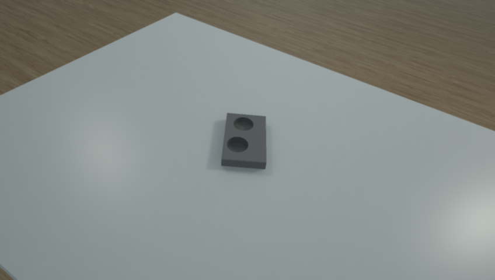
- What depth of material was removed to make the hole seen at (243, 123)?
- Around 0.4 in
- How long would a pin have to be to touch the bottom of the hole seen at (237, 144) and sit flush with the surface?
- Around 0.5 in
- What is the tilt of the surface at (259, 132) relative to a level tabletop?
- Around 0°
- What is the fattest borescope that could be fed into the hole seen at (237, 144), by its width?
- Around 1.2 in
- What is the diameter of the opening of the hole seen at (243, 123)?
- Around 1.2 in
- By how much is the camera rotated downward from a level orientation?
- Around 45°
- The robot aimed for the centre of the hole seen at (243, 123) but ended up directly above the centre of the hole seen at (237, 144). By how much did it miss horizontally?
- Around 1.8 in
